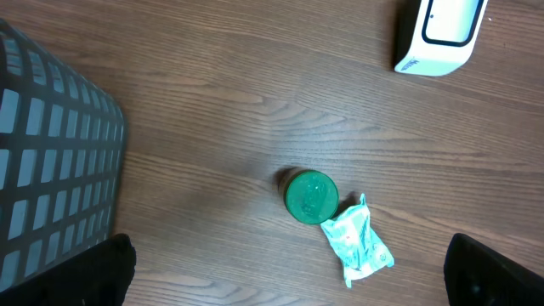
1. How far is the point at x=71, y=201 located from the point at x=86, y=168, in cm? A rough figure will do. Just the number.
3
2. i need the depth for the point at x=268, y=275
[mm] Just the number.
415
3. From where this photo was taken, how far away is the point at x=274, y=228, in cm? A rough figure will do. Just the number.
42
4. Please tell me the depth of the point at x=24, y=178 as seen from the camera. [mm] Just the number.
187
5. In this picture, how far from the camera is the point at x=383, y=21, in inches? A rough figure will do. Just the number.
17
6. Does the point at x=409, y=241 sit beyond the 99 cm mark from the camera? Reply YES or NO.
NO
